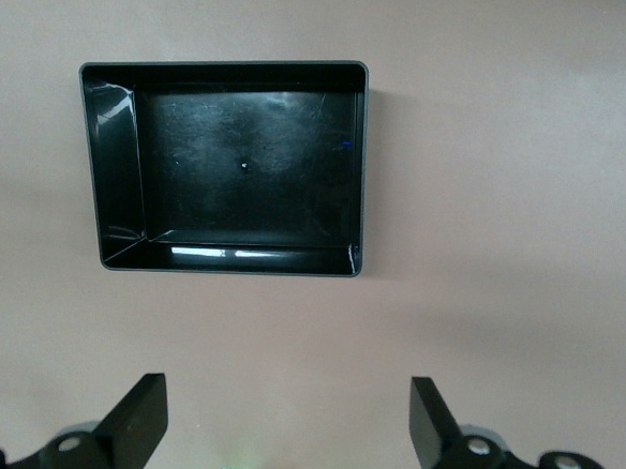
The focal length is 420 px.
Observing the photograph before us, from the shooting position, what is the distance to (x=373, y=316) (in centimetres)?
61.0

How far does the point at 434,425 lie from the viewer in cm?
11.6

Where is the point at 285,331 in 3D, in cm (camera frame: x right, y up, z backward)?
(-4.1, -14.6, -62.6)

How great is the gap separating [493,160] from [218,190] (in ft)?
1.241

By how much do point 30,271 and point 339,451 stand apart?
56.0 cm

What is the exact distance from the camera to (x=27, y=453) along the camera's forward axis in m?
0.714

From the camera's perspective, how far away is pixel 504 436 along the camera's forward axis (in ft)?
2.088

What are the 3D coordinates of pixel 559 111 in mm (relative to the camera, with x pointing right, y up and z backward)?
(319, 159, -529)

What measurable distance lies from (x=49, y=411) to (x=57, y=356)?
0.108m

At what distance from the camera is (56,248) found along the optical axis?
24.64 inches

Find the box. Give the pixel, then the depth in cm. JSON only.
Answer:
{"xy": [119, 159], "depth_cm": 55.0}

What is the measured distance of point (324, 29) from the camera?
53.0cm

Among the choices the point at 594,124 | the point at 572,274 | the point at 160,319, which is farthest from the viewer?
the point at 160,319

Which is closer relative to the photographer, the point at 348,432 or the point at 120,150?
the point at 120,150

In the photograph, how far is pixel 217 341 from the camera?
0.638 m

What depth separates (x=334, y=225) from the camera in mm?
584

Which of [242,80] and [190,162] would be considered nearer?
[242,80]

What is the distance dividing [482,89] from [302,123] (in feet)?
0.781
